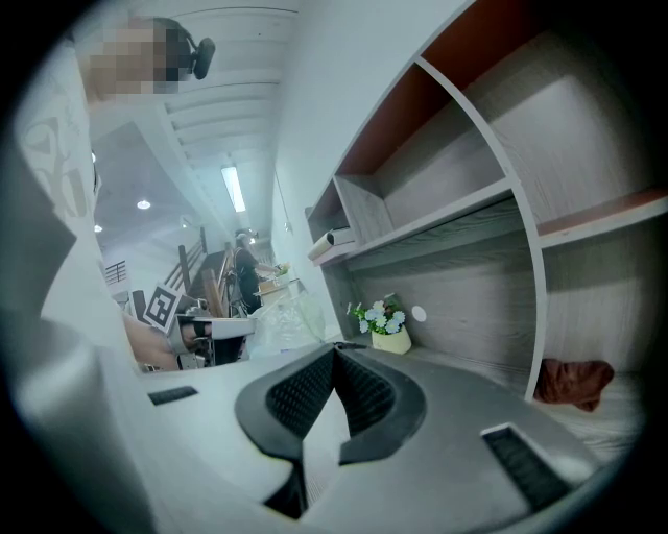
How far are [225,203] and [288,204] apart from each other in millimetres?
1974

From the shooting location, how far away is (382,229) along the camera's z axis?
1.329ft

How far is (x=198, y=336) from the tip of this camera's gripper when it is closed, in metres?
0.224

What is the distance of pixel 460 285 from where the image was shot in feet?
0.933

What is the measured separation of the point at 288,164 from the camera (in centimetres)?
119.4

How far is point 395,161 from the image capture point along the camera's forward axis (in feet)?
1.140

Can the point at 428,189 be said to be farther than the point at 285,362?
Yes

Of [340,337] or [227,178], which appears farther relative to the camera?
[227,178]

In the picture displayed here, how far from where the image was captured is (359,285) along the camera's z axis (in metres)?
0.666

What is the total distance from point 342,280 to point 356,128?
1.895 feet

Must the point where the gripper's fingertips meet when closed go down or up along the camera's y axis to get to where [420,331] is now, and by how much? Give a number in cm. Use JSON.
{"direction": "down", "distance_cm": 14.9}

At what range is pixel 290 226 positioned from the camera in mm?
1619

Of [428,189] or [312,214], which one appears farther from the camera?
[312,214]

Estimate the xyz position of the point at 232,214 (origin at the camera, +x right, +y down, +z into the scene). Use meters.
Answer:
(-2.145, -1.044, 2.894)

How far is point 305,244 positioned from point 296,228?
0.774ft

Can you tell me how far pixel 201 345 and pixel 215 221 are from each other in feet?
12.360

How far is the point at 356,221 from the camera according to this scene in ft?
1.235

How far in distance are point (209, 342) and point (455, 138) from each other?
0.575m

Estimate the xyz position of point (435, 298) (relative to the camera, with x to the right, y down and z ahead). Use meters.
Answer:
(0.255, 0.088, 0.351)

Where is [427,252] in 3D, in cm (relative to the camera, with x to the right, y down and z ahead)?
(21.9, -2.6, 33.9)

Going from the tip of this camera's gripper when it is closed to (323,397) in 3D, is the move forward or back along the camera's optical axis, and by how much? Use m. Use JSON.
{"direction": "back", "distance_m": 0.024}

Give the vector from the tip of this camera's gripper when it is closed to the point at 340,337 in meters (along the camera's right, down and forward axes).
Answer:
(0.037, 0.293, 0.592)

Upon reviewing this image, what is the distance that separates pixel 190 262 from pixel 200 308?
3987 millimetres

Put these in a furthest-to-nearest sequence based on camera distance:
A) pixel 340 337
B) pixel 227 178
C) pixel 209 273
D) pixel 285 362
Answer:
pixel 209 273
pixel 227 178
pixel 340 337
pixel 285 362

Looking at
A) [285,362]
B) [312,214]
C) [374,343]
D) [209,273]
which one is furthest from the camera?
[209,273]

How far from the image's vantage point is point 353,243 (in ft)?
1.471

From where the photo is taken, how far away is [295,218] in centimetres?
136.4
